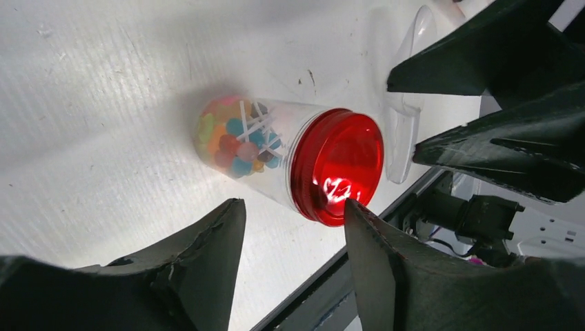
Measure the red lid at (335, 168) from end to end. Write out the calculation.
Actual size ~ 5.7 cm
Edge pixels: (318, 221), (354, 113)
Size in the image = sqrt((354 - 318)**2 + (221 - 113)**2) = 114 px
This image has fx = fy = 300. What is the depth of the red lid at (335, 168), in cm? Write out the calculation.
Distance = focal length * actual size / size in the image = 300 * 5.7 / 114 = 15.0 cm
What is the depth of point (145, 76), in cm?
19.3
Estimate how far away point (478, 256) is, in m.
0.489
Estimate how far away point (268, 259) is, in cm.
31.3
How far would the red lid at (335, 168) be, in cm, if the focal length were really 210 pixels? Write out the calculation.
Distance = focal length * actual size / size in the image = 210 * 5.7 / 114 = 10.5 cm
